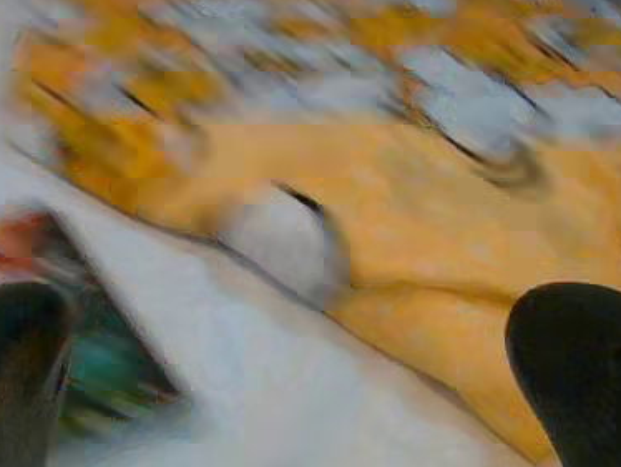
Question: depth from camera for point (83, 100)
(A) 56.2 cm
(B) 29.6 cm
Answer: A

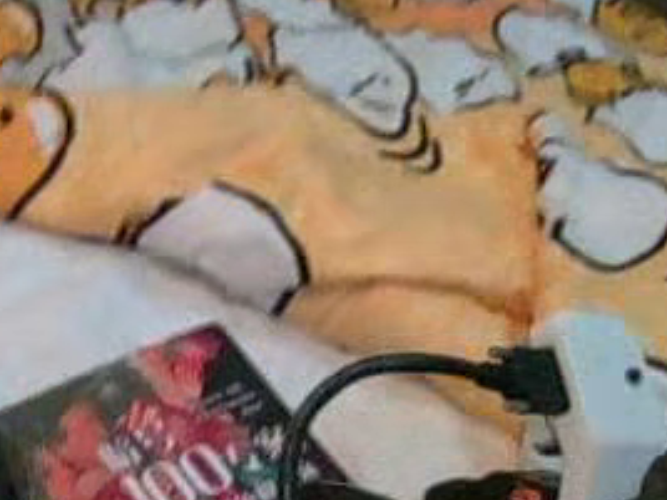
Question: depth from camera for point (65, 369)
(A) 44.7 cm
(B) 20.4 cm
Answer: A

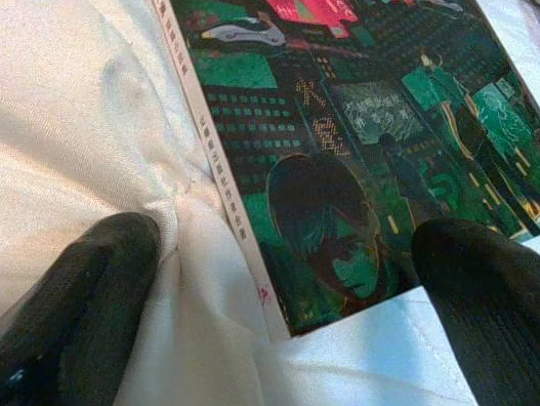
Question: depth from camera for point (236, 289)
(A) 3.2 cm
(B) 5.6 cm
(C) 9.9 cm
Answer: C

